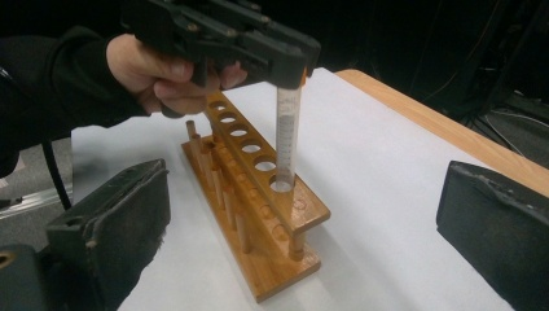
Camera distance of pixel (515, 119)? 62.7 inches
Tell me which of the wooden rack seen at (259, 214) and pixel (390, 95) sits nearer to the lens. the wooden rack seen at (259, 214)
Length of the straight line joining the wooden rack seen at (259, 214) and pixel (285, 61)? 7.2 inches
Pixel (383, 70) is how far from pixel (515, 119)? 32.4 inches
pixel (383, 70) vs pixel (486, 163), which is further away pixel (383, 70)
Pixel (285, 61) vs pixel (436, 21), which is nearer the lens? pixel (285, 61)
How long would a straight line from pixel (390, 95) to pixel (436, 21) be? 37.9 inches
